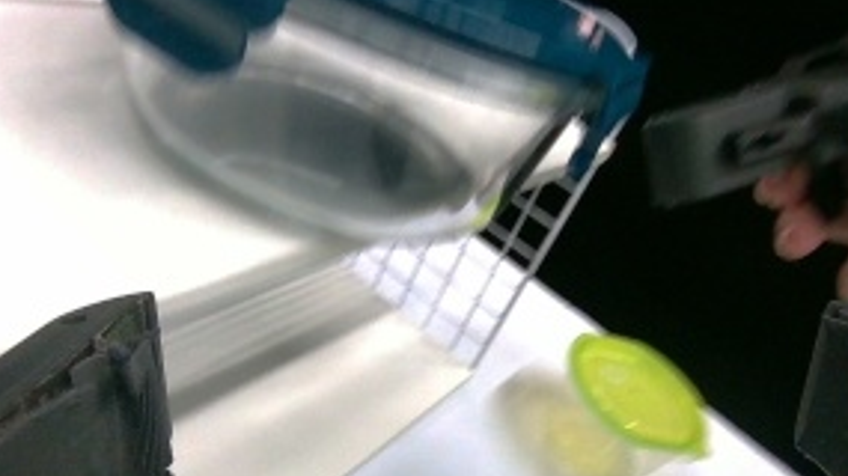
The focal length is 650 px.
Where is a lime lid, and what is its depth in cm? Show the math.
Position in the image: (644, 397)
Endpoints: (578, 341), (707, 451)
Span in pixels = √((707 − 578)² + (451 − 341)²) = 170 px
True span ≈ 10.8 cm
Distance from the camera = focal length × true span ÷ span in pixels = 650 × 10.8 ÷ 170 = 41.3 cm
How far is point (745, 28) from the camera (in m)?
1.02
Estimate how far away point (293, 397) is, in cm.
37.7
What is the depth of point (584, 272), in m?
1.21
